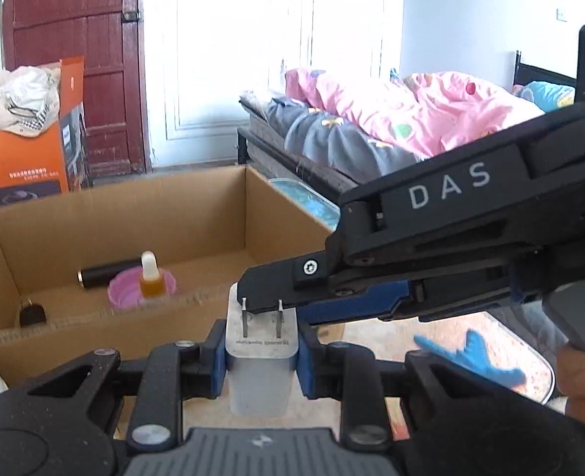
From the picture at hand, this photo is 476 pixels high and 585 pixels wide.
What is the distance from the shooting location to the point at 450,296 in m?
0.151

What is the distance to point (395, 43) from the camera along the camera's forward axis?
252.9 cm

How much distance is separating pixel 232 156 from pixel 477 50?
6.642 feet

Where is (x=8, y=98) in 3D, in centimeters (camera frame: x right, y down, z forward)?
(-107.5, -54.9, 102.4)

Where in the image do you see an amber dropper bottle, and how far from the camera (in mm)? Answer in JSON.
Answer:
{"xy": [149, 282], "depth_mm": 271}

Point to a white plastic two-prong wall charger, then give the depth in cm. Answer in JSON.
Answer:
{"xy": [261, 366], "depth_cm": 11.9}

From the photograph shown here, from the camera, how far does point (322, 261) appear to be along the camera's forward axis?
124 millimetres

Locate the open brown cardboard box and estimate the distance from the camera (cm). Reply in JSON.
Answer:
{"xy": [11, 339], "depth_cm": 16.1}

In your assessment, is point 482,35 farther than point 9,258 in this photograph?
Yes

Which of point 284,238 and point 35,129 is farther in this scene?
point 35,129

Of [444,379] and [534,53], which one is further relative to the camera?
[534,53]

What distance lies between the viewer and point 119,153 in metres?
1.945

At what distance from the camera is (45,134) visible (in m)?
1.037

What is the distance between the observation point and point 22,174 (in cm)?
107.0

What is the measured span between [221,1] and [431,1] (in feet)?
6.043

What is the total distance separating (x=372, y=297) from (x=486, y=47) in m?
2.905

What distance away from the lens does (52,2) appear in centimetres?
136.2

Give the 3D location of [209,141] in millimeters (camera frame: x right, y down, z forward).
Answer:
(-501, -588, 2154)

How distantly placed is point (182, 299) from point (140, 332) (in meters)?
0.034

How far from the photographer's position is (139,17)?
162.9cm
